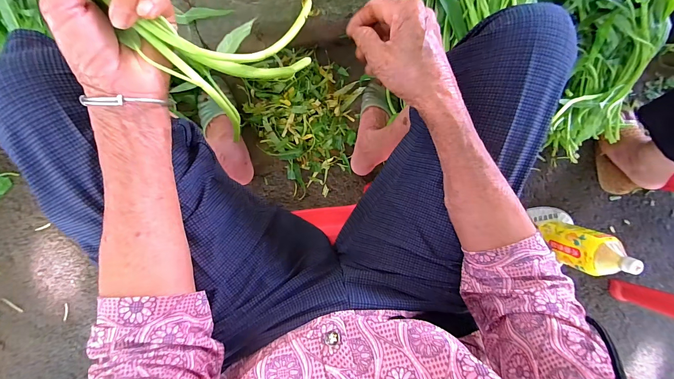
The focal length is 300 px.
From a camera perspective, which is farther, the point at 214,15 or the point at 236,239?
the point at 214,15

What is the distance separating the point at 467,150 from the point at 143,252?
28.7 cm

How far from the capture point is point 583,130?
0.663 m

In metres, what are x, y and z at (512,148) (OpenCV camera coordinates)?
(0.178, -0.041, 0.306)

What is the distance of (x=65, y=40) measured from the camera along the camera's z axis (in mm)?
200

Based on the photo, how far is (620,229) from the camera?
0.864 metres

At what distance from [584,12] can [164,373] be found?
84.8 cm

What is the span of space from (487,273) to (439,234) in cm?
6.1

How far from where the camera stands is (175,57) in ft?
0.757

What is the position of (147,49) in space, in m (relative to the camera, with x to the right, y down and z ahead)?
(-0.142, -0.106, 0.226)

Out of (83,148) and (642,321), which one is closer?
(83,148)

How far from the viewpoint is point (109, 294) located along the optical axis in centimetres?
24.2

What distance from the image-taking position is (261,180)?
2.364ft

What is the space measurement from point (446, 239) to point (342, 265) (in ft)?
0.431

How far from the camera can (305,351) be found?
0.256m

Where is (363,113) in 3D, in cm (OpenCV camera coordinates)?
(6.0, -17.4, 68.1)

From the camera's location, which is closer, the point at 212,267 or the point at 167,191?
the point at 167,191

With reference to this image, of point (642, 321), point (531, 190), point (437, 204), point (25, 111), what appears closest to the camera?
point (25, 111)

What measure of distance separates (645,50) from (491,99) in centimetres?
59.7

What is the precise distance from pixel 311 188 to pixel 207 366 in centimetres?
48.8

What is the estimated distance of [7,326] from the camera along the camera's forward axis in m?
0.705

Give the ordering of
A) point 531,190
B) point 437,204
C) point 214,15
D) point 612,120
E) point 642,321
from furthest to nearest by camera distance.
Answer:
1. point 642,321
2. point 531,190
3. point 612,120
4. point 214,15
5. point 437,204

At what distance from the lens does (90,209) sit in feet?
0.849
